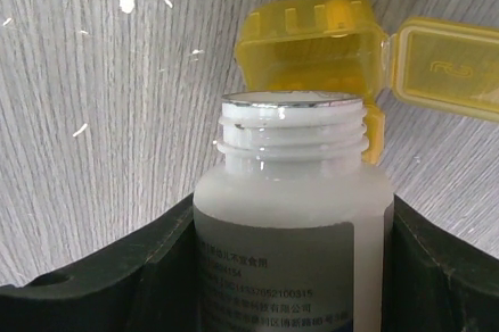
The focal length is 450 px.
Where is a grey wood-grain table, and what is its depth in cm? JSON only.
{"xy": [57, 33], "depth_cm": 13.7}
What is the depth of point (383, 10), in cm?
13.7
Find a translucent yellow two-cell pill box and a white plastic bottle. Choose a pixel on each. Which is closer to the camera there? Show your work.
Translucent yellow two-cell pill box: at (310, 50), depth ~ 12.2 cm
White plastic bottle: at (291, 204), depth ~ 9.2 cm
Comparison: 9.2 < 12.2
Closer: white plastic bottle
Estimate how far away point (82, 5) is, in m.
0.130
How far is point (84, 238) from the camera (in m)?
0.229
